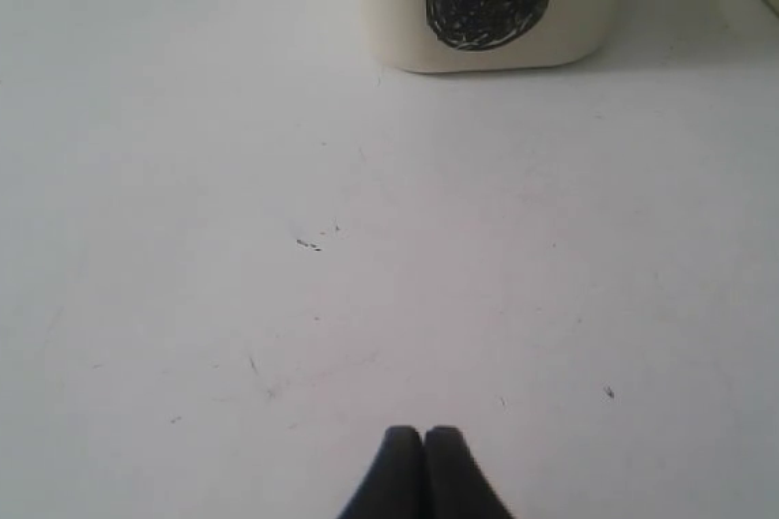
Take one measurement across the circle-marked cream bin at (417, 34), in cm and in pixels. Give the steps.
True size ≈ 14.2 cm
Edges: (368, 36), (605, 36)
Apparent size = 605 - 368 = 237 px
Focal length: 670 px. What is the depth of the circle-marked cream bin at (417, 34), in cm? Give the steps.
Distance = focal length · true size / apparent size = 670 · 14.2 / 237 = 40.1 cm
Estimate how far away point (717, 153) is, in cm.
34.9
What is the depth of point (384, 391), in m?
0.256
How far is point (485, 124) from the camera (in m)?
0.375
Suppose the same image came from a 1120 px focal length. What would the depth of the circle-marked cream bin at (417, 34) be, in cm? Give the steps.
Distance = focal length · true size / apparent size = 1120 · 14.2 / 237 = 67.1 cm
